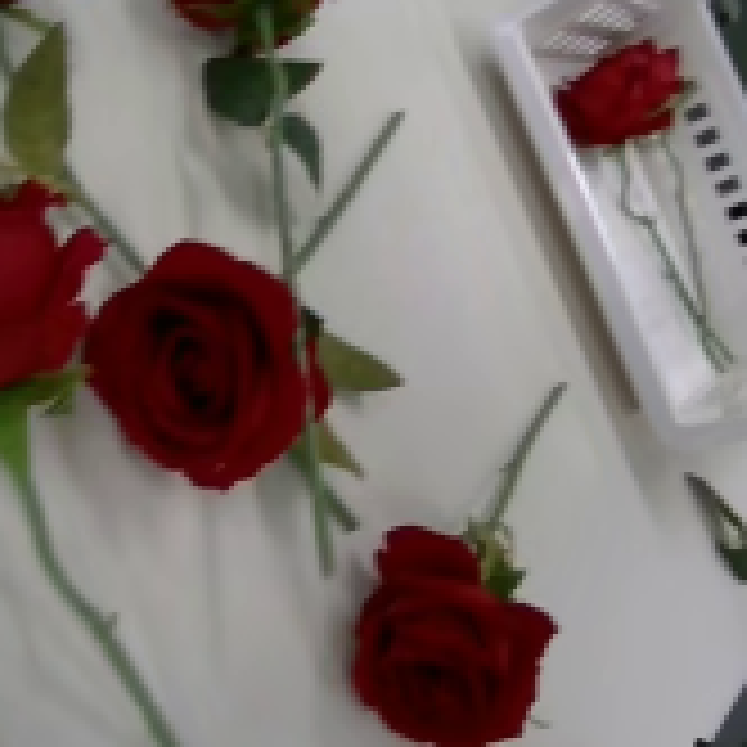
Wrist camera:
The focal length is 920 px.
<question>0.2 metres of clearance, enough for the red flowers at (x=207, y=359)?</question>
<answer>yes</answer>
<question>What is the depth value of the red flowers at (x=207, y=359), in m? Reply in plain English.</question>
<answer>Seen from the camera, the red flowers at (x=207, y=359) lies at a depth of 0.337 metres.</answer>
